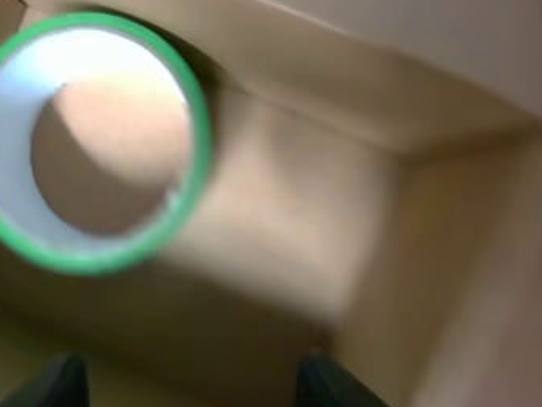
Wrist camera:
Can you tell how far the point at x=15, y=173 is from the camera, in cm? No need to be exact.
20cm
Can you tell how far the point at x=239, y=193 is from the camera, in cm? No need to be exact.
23cm
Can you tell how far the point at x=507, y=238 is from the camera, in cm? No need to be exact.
14cm
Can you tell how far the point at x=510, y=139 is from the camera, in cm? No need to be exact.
16cm
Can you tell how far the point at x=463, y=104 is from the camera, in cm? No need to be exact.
15cm
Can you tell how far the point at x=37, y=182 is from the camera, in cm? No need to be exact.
22cm
